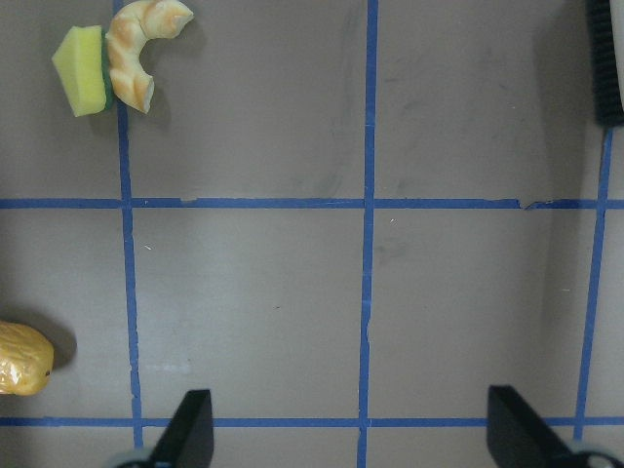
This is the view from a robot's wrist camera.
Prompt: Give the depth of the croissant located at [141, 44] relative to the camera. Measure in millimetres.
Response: 414 millimetres

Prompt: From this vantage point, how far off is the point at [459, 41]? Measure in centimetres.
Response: 43.5 centimetres

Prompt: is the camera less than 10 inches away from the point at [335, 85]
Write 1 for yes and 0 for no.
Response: 0

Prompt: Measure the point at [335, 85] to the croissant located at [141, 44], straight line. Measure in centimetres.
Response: 18.4 centimetres

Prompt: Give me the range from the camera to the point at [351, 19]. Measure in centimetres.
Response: 43.1 centimetres

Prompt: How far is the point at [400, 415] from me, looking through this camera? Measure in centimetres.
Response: 49.1 centimetres

